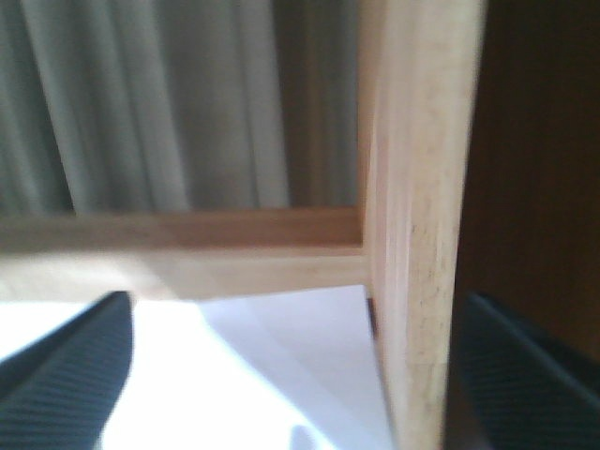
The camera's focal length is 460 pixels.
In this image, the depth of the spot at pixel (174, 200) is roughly 0.612 metres.
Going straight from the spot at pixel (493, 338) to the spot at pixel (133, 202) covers 0.595 metres.
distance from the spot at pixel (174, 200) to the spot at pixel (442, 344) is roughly 0.492 metres
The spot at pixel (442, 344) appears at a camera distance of 0.176 metres.
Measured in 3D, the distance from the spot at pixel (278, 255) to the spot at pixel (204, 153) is 0.248 metres.
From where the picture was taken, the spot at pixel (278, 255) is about 0.399 metres away.
